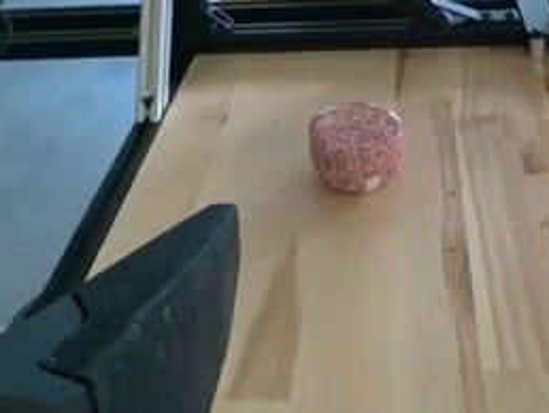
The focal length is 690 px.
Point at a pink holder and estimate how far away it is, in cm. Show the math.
Location: (356, 145)
Edges: (309, 149), (401, 149)
Size in pixels = 401 - 309 = 92 px
Actual size: about 6.0 cm
Depth = focal length * actual size / size in pixels = 690 * 6.0 / 92 = 45.0 cm
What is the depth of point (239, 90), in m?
0.58
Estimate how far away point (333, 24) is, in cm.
64.4
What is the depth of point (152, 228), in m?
0.45
